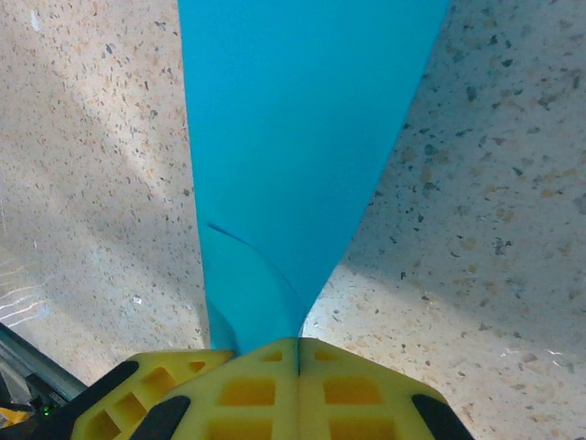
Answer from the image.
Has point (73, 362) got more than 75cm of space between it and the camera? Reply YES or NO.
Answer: NO
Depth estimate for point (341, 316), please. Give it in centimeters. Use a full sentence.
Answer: Point (341, 316) is at a depth of 12.7cm.
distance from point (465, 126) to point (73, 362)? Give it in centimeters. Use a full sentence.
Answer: The distance separating point (465, 126) and point (73, 362) is roughly 39.4cm.
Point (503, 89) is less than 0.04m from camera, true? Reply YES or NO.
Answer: NO
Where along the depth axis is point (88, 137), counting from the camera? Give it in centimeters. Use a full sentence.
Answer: The distance between the lens and point (88, 137) is 19.5cm.
